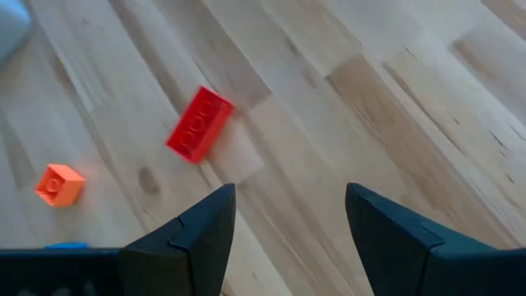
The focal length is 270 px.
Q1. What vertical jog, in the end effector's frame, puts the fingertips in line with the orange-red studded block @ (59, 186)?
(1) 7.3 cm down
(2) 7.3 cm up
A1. 1

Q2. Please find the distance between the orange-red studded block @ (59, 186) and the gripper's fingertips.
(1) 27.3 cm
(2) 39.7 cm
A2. 1

